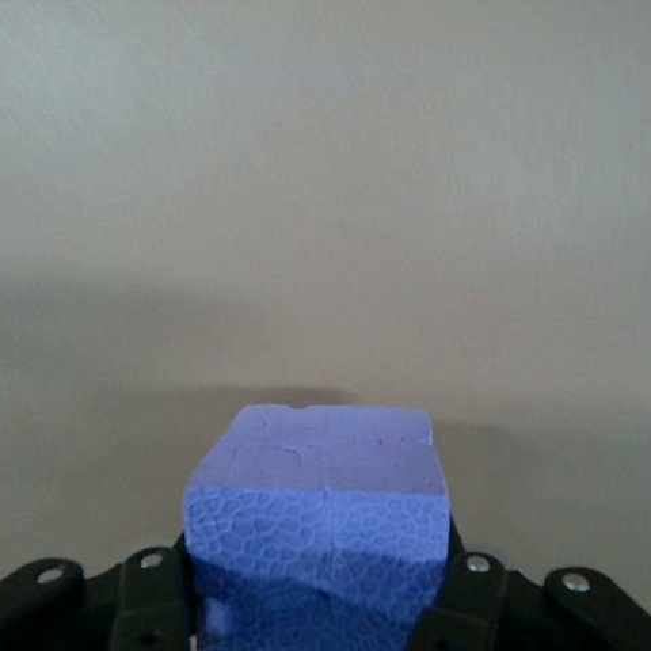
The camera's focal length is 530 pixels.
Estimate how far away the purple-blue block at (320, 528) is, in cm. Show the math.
Actual span ≈ 5.6 cm
Edge pixels: (186, 528), (448, 528)
Span in the image = 448 - 186 = 262 px
Distance from the camera = focal length × actual span / span in the image = 530 × 5.6 / 262 = 11.3 cm
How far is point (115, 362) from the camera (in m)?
0.21
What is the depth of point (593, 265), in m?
0.21
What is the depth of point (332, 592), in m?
0.11
